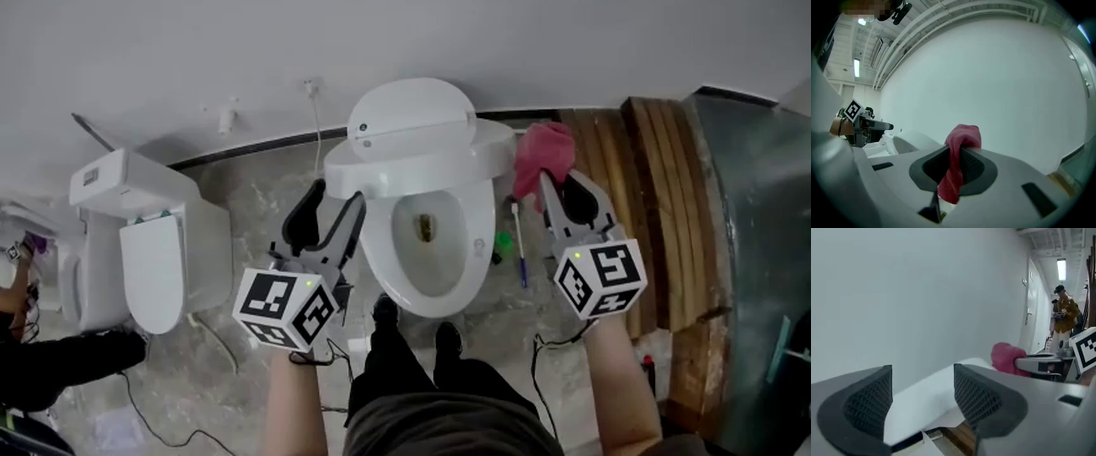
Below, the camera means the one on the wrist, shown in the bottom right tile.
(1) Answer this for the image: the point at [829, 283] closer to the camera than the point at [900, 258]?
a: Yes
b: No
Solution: a
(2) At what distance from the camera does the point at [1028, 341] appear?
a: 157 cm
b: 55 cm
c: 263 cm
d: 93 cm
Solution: c
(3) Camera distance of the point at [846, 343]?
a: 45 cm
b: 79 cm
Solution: a
